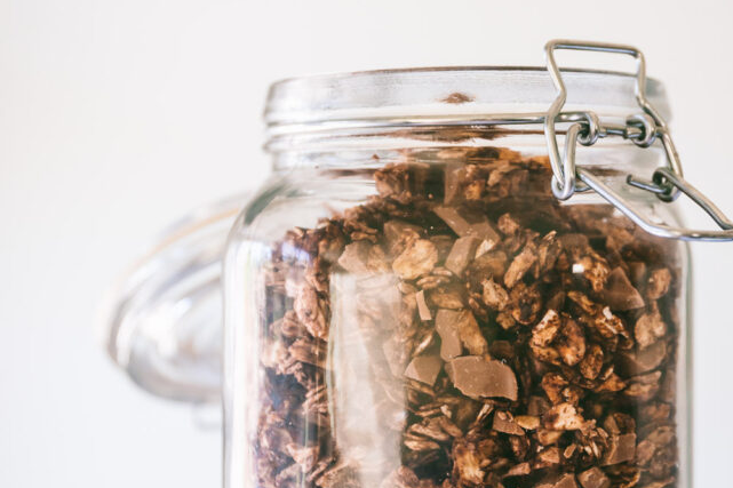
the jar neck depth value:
43.8 cm
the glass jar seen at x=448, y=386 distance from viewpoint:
41.1 cm
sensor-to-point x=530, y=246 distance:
41.6 cm
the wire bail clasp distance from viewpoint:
44.7 cm
